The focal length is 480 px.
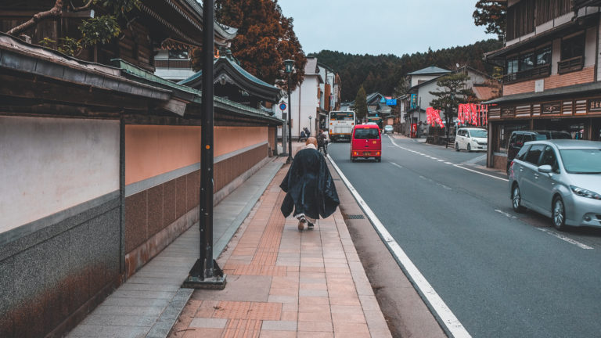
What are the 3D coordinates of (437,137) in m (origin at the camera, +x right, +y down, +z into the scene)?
(14.53, -3.37, 51.16)

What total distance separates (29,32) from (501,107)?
23017 mm

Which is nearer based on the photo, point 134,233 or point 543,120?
point 134,233

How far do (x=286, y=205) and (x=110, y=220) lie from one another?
435 cm

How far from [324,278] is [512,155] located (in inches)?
649

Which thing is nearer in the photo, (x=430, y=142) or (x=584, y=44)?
(x=584, y=44)

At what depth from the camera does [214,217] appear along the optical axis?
10297 mm

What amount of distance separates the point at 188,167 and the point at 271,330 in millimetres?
5269

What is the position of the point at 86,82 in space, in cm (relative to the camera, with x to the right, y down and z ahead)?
(-149, -60, 335)

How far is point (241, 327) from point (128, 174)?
8.16 ft

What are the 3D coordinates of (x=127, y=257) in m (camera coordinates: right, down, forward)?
(-2.10, 1.07, 5.83)

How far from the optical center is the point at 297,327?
467 cm

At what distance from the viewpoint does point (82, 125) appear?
4.68 m

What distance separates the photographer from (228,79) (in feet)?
59.2

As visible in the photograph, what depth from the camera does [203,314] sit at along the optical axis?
5.00m

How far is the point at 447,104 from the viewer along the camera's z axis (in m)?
50.5

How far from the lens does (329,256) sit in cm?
743

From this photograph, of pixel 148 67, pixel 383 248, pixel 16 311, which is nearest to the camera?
pixel 16 311

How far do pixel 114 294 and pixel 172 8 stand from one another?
610 cm

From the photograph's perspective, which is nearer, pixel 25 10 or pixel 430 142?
pixel 25 10

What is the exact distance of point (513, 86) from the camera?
2580 cm

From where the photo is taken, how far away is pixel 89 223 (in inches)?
187

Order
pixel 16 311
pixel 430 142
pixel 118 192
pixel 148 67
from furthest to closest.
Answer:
pixel 430 142, pixel 148 67, pixel 118 192, pixel 16 311
